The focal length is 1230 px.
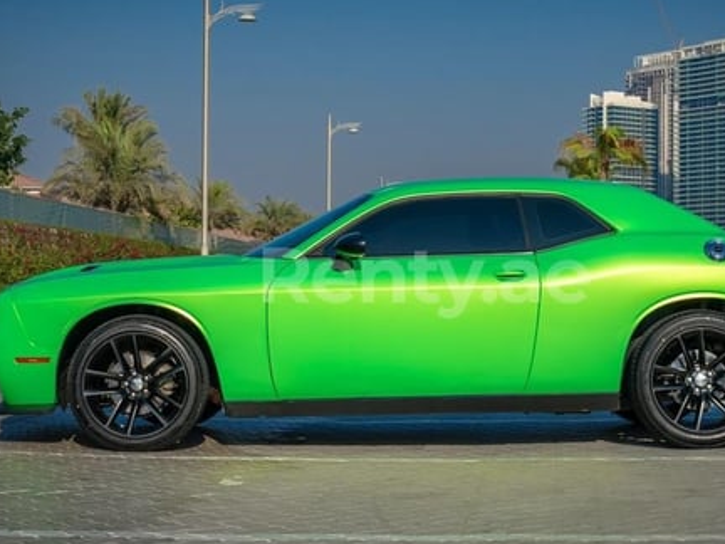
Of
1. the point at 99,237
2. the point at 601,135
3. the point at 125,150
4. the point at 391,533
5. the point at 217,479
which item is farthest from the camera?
the point at 601,135

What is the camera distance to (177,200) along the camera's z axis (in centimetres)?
6151

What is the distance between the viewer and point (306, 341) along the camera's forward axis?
7160 mm

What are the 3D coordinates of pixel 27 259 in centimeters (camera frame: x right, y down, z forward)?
(-1051, -40, 3936)

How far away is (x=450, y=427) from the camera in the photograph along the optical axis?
872 cm

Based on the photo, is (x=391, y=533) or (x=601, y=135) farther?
(x=601, y=135)

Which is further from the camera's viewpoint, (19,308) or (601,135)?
(601,135)

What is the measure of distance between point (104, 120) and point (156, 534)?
57.2 metres

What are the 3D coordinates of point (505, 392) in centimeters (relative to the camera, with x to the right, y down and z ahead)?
(85, 71, 724)

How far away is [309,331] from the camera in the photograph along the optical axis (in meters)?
7.16

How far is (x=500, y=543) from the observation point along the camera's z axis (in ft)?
16.5

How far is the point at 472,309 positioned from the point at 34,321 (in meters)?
2.58

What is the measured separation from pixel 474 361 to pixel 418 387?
356 millimetres

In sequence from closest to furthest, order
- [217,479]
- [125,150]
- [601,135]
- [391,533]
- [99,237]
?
[391,533] < [217,479] < [99,237] < [125,150] < [601,135]

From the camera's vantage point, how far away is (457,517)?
5544mm

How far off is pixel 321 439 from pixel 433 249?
158 cm

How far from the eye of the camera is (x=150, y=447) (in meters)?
7.39

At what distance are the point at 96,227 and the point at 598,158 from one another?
36475mm

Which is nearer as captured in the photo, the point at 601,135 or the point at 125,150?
the point at 125,150

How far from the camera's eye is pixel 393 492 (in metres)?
6.18

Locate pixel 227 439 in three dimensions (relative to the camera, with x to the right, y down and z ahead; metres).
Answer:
(-0.88, 1.09, 8.11)

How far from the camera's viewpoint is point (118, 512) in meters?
5.67

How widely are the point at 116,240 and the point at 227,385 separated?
4285 centimetres
